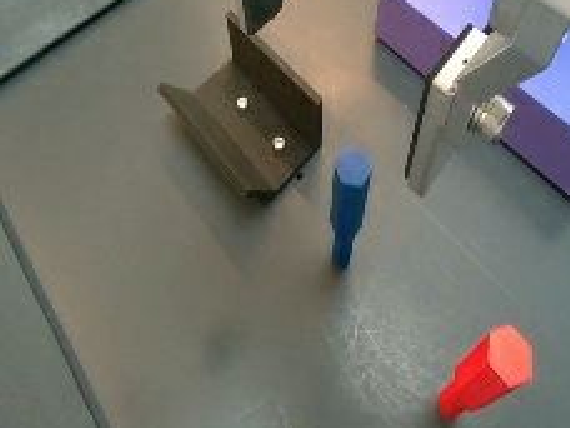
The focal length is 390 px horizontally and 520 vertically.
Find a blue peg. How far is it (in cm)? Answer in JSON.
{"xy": [351, 176], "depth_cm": 22.7}
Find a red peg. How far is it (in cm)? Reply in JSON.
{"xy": [501, 364], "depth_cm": 18.2}
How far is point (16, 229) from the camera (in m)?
0.322
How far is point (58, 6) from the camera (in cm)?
41.0
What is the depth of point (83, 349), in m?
0.282
